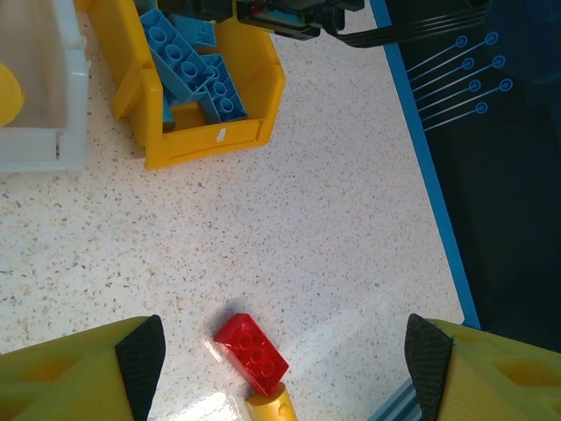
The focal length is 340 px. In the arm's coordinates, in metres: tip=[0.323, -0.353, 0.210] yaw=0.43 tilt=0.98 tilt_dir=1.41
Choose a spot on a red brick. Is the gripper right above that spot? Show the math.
Red brick: at (252, 353)
Spot straight below the gripper: (108, 318)
Error right in the image ≈ 0.109 m
Error up in the image ≈ -0.027 m
Image right, in the arm's axes = (cos(yaw), sin(yaw)) = (cos(0.43), sin(0.43)) = (0.909, 0.417)
Image up, in the arm's axes = (-sin(yaw), cos(yaw)) = (-0.417, 0.909)
Move = error right * image right + error up * image up = 0.109 * (0.909, 0.417) + (-0.027) * (-0.417, 0.909) = (0.110, 0.021) m
New position = tip + move = (0.323, -0.353) + (0.110, 0.021) = (0.433, -0.332) m
Length of the move = sqrt(0.110^2 + 0.021^2) = 0.112 m
Lined up (within 0.02 m)? 0.112 >= 0.02, so no
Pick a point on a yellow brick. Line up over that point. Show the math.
Yellow brick: at (267, 407)
Spot straight below the gripper: (108, 318)
Error right in the image ≈ 0.122 m
Error up in the image ≈ -0.068 m
Image right, in the arm's axes = (cos(yaw), sin(yaw)) = (cos(0.43), sin(0.43)) = (0.909, 0.417)
Image up, in the arm's axes = (-sin(yaw), cos(yaw)) = (-0.417, 0.909)
Move = error right * image right + error up * image up = 0.122 * (0.909, 0.417) + (-0.068) * (-0.417, 0.909) = (0.139, -0.011) m
New position = tip + move = (0.323, -0.353) + (0.139, -0.011) = (0.462, -0.364) m
Length of the move = sqrt(0.139^2 + (-0.011)^2) = 0.139 m
Lined up before moving (within 0.02 m)? 0.139 >= 0.02, so no
